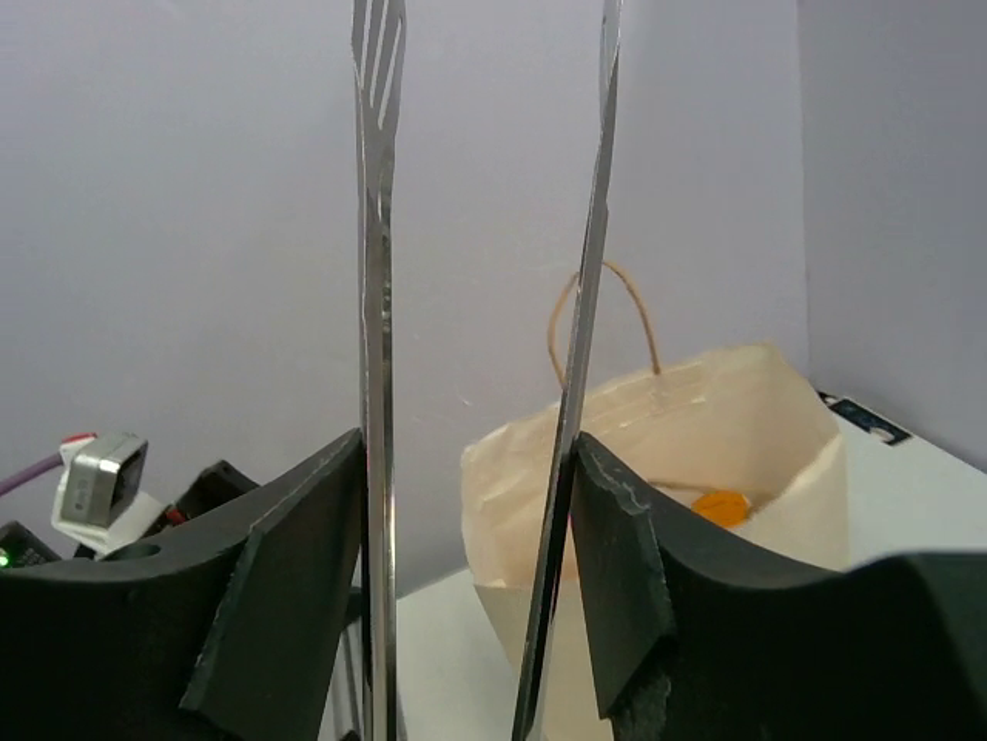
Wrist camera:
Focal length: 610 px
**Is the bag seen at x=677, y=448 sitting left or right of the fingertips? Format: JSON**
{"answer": "right"}

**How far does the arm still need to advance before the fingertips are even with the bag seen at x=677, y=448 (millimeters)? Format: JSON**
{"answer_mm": 202}

